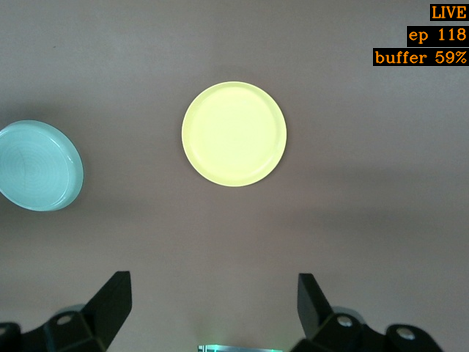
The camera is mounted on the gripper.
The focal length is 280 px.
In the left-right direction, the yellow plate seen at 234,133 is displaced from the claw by 1.2 centimetres to the right.
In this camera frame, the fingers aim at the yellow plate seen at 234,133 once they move up.
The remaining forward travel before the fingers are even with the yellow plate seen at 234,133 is 36.5 centimetres.
